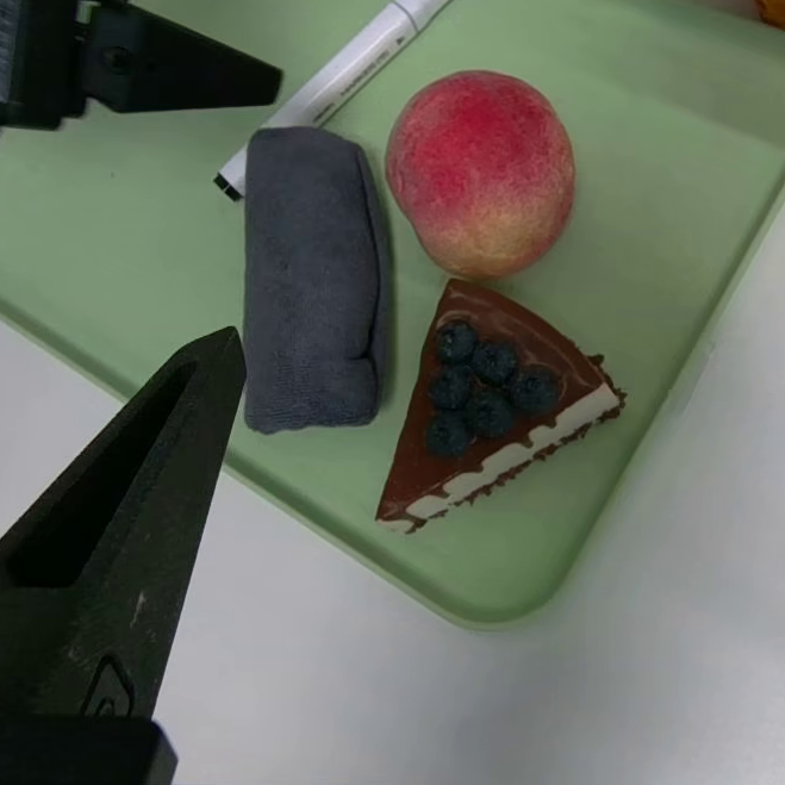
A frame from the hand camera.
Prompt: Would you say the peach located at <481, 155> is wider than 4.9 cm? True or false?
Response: True.

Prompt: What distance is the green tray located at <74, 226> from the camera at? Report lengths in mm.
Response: Looks like 377 mm.

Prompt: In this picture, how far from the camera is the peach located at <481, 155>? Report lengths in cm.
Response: It's 26.1 cm away.

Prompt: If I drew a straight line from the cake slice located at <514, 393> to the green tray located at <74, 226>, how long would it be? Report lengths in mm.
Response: roughly 253 mm

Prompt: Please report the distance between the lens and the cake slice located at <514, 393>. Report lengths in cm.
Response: Estimated at 25.9 cm.

